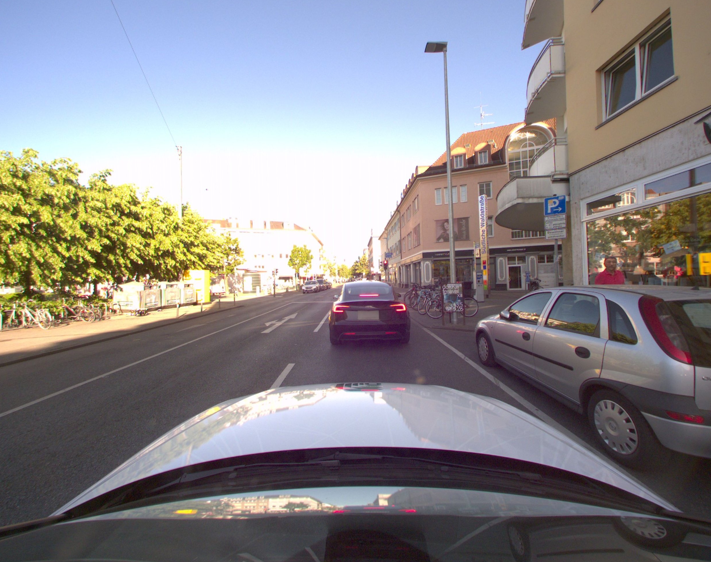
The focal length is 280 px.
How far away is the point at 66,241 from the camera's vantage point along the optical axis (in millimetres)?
11905

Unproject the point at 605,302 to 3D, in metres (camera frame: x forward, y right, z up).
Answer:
(2.58, 2.29, -0.20)

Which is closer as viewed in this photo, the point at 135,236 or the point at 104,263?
the point at 104,263

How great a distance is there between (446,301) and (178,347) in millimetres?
7366

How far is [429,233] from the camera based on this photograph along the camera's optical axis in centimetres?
2708

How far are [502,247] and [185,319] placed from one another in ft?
80.1

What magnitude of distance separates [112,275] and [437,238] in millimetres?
24311

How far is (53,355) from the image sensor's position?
6.88 metres

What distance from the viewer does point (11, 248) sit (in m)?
9.88

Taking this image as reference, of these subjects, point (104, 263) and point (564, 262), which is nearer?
point (564, 262)

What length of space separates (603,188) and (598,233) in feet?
4.44

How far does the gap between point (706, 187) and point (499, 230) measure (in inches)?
820

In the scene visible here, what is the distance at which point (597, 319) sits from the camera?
2.55 meters

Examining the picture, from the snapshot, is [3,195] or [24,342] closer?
[24,342]

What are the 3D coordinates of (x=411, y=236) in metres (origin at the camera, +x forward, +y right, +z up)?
(32.80, 6.57, 5.19)

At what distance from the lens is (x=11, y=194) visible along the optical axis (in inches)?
393

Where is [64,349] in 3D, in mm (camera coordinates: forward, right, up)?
(7428, -7720, -1784)

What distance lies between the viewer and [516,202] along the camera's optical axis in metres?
8.68

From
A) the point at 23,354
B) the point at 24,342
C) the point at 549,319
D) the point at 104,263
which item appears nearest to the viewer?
the point at 549,319

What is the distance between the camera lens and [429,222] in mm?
27060

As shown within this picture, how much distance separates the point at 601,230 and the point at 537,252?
58.4ft

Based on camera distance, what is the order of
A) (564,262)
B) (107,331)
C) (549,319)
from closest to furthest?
(549,319) → (107,331) → (564,262)

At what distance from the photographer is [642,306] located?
2.30 m
